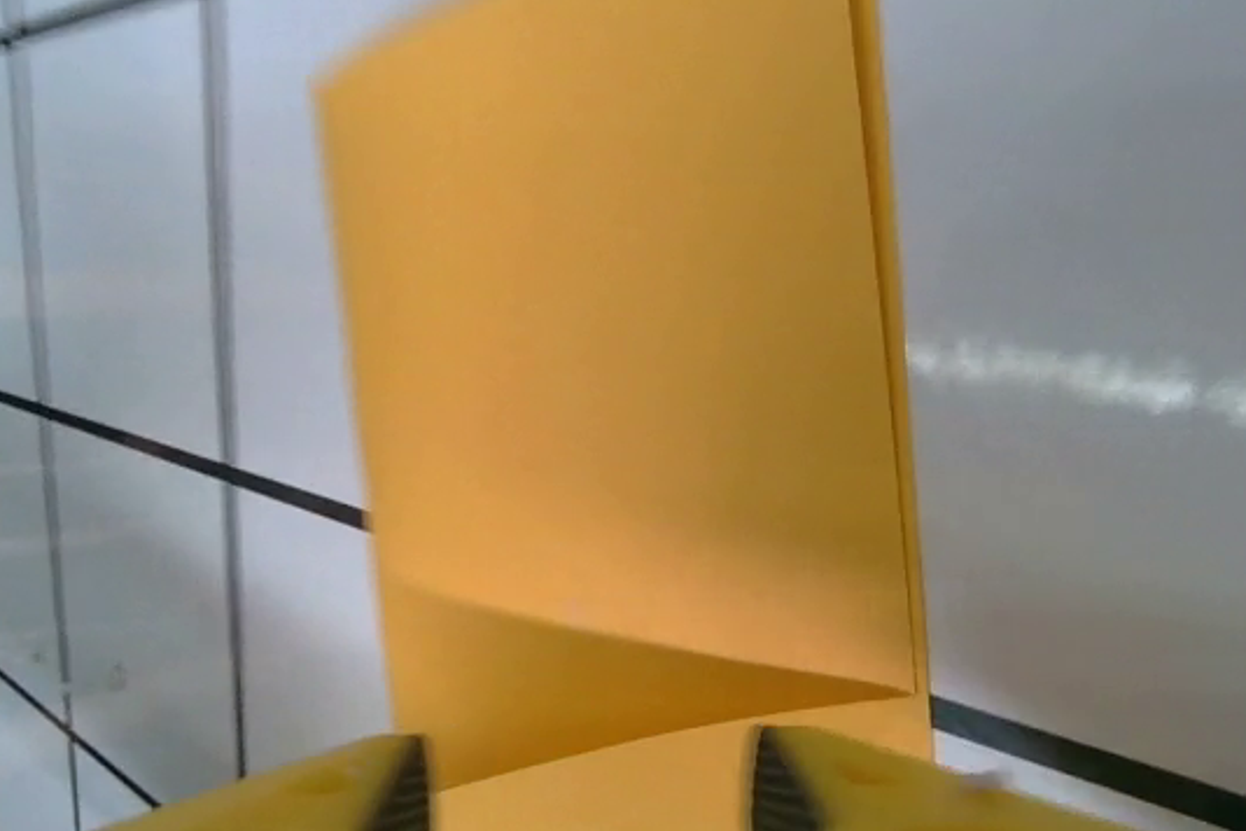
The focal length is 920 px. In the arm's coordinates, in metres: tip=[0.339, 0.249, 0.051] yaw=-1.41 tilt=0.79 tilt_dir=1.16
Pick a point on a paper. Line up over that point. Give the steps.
Paper: pixel (619, 383)
Spot straight below the gripper: (760, 687)
Gap right in the picture: about -0.020 m
Gap up in the picture: about 0.040 m
Picture right, in the arm's axes = (cos(yaw), sin(yaw)) = (cos(-1.41), sin(-1.41)) = (0.160, -0.987)
Picture up, in the arm's axes = (-sin(yaw), cos(yaw)) = (0.987, 0.160)
Move = gap right * picture right + gap up * picture up = -0.020 * (0.160, -0.987) + 0.040 * (0.987, 0.160) = (0.036, 0.026) m
Target = tip + move = (0.339, 0.249) + (0.036, 0.026) = (0.375, 0.275) m
Length of the move = sqrt(0.036^2 + 0.026^2) = 0.044 m
Already lined up (within 0.02 m)? 0.044 >= 0.02, so no
